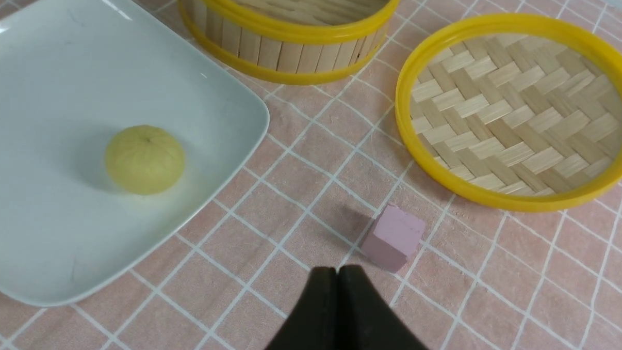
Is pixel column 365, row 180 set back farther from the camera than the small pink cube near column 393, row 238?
Yes
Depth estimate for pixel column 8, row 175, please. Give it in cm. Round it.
Around 35cm
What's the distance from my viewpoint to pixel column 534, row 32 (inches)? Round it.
Around 19in
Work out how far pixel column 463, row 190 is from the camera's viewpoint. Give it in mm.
Around 411mm
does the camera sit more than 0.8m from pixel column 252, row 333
No
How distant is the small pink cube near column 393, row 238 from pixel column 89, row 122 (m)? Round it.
Around 0.27m
